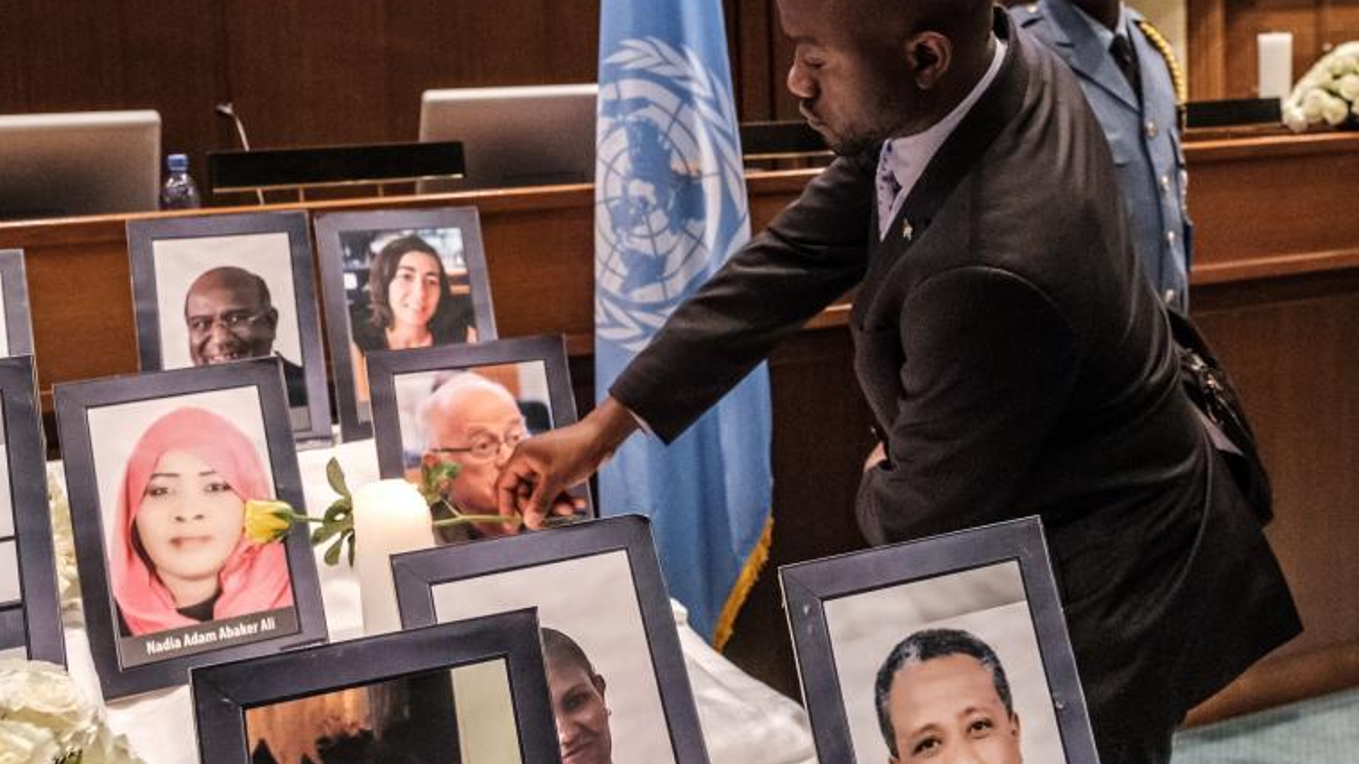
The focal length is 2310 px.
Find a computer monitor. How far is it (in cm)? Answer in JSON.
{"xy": [4, 165], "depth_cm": 352.3}
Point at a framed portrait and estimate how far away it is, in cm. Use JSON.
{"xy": [603, 709], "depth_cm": 203.2}
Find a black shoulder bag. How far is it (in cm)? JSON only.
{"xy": [1223, 415], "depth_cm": 270.3}
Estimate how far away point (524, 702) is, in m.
1.82
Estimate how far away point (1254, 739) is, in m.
4.74
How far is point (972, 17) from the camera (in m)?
2.36
